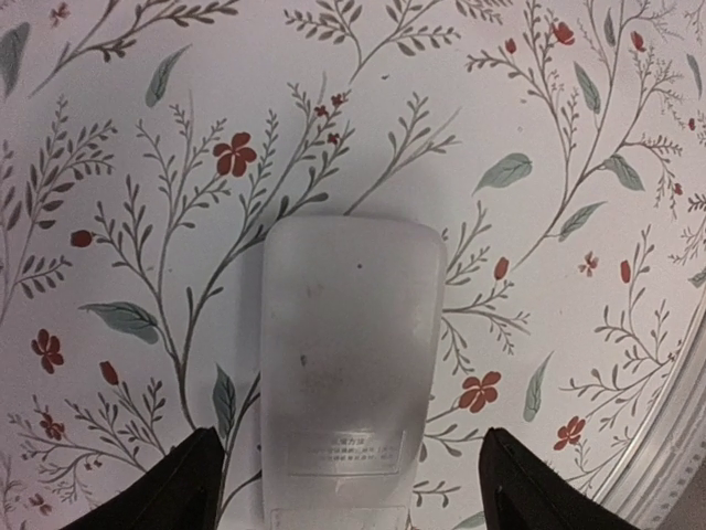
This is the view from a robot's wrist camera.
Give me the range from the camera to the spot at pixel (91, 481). Estimated at 4.6 in.
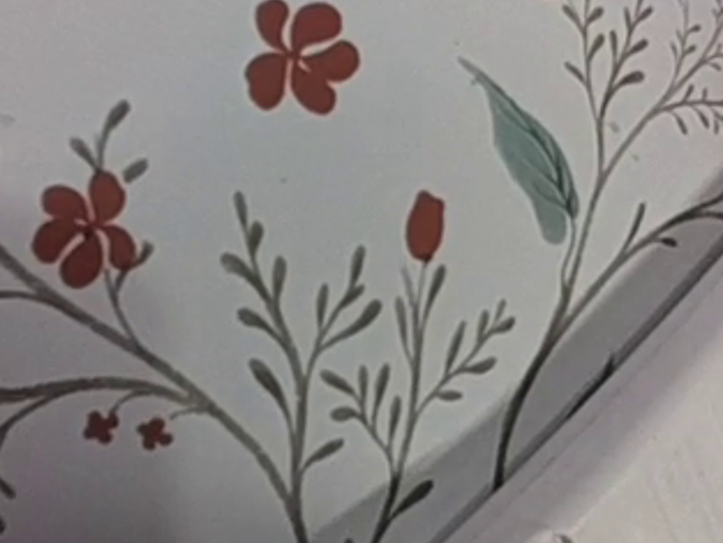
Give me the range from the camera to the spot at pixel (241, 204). Estimated at 3.8 in.
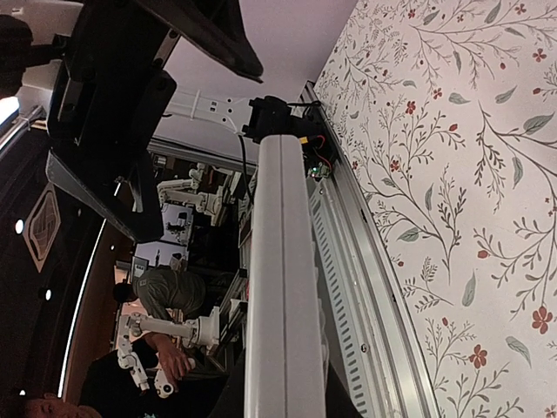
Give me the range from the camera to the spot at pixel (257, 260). Estimated at 2.9 in.
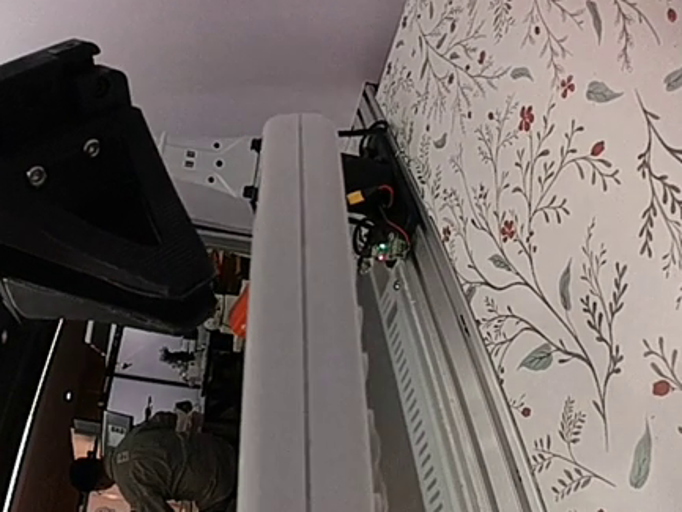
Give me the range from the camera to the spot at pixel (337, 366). Estimated at 2.7 in.
